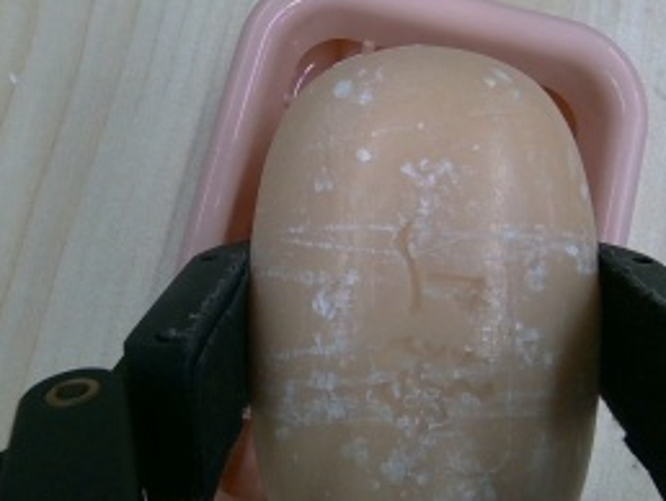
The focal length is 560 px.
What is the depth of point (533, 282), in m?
0.078
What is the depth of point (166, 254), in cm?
14.1
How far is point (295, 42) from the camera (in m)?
0.119
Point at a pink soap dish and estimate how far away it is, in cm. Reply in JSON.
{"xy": [336, 14], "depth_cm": 11.8}
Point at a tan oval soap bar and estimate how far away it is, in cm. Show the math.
Position in the image: (424, 241)
Endpoints: (254, 300), (597, 300)
Span in the image = 597 - 254 = 343 px
Physical span ≈ 5.1 cm
Depth = focal length * physical span / span in the image = 560 * 5.1 / 343 = 8.3 cm
